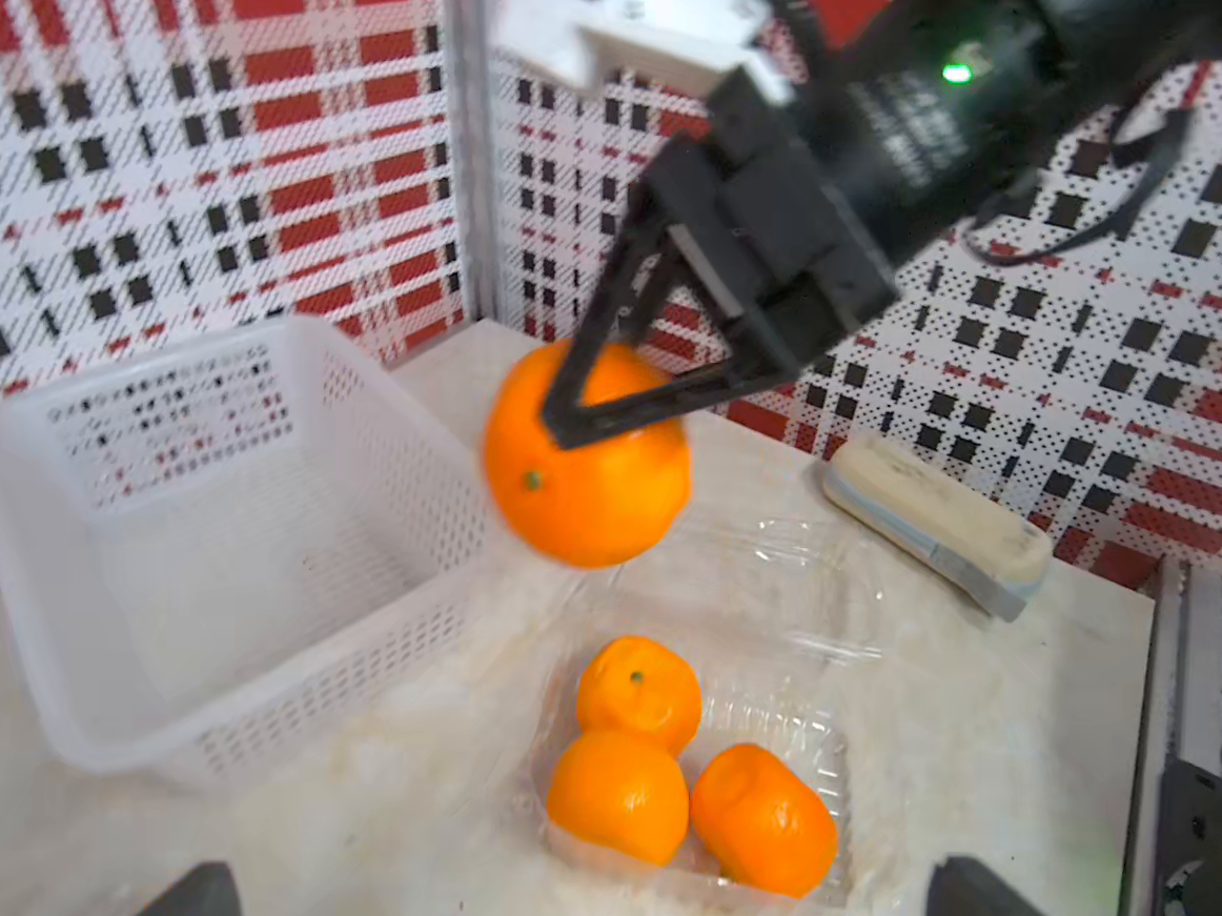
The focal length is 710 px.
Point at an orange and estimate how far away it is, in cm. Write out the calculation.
Location: (764, 823)
Endpoints: (722, 866), (804, 783)
Span in the image = √((804 − 722)² + (866 − 783)²) = 117 px
Actual span ≈ 5.6 cm
Distance from the camera = focal length × actual span / span in the image = 710 × 5.6 / 117 = 34.0 cm
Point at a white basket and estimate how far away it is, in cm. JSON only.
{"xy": [230, 508], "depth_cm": 58.5}
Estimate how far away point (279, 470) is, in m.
0.623
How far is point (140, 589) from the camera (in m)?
0.520
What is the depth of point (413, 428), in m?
0.519
